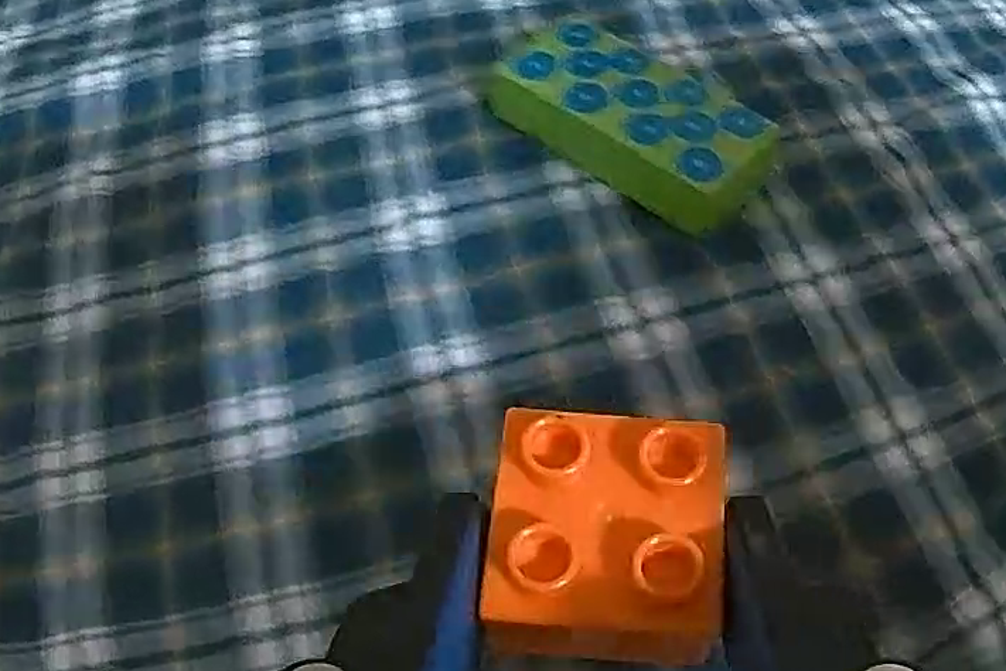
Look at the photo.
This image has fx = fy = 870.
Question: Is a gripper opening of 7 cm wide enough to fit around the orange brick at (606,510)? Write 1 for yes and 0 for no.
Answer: 1

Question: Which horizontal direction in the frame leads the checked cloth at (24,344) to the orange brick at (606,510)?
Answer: Right.

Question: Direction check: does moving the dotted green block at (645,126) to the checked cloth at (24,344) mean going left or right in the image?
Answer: Left.

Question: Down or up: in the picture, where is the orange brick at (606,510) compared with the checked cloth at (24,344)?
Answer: Down.

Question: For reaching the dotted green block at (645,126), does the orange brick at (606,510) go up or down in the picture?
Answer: Up.

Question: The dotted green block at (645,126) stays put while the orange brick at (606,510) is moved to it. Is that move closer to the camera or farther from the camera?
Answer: Farther.

